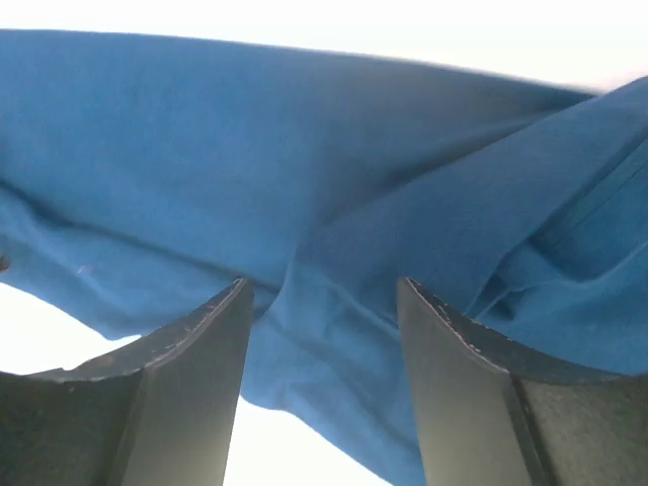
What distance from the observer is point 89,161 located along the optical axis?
25.6cm

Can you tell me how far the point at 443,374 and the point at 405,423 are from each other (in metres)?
0.113

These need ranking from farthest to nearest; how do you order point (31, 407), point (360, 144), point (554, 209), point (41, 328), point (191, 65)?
point (41, 328) → point (191, 65) → point (360, 144) → point (554, 209) → point (31, 407)

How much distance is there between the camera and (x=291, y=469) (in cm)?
29.4

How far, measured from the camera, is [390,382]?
0.189 meters

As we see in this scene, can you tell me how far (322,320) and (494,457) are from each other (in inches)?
5.15

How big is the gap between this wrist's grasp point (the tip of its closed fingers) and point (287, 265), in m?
0.065

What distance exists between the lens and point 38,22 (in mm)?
272

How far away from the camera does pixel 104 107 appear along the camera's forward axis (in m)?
0.245

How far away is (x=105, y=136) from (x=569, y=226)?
0.854 feet

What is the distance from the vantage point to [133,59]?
23.2cm

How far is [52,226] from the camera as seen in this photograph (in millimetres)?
279

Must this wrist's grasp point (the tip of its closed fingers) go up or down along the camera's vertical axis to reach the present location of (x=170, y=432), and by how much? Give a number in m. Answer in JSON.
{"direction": "down", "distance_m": 0.020}

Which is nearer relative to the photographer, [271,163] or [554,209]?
[554,209]

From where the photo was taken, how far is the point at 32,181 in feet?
0.916

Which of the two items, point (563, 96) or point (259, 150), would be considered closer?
point (563, 96)

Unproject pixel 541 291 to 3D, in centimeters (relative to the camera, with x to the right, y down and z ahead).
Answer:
(8.6, 2.3, 15.8)

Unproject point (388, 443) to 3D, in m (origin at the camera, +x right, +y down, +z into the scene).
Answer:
(0.030, 0.104, 0.192)

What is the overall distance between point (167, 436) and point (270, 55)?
18.4cm

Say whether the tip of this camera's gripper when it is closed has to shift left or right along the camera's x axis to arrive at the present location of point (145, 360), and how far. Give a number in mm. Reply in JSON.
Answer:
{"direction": "left", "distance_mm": 33}

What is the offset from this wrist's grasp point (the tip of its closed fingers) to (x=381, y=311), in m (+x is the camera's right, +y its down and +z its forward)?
(0.026, 0.018, 0.031)

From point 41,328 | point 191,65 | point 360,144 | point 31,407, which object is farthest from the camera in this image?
point 41,328

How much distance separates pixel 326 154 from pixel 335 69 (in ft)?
0.133

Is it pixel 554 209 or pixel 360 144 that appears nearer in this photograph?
pixel 554 209

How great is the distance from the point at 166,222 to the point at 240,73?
0.324ft

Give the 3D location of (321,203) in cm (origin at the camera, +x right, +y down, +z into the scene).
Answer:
(-0.3, -1.6, 20.2)

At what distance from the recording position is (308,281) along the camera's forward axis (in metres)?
0.191
